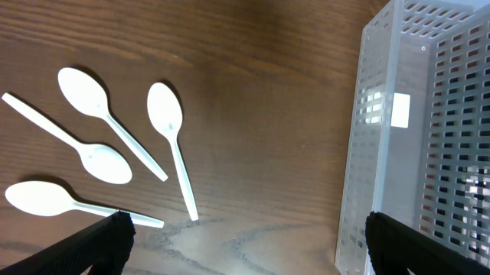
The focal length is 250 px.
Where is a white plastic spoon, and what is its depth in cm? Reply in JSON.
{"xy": [164, 106], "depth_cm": 29.6}
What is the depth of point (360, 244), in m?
0.26
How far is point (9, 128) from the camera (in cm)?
28.1
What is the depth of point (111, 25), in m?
0.30
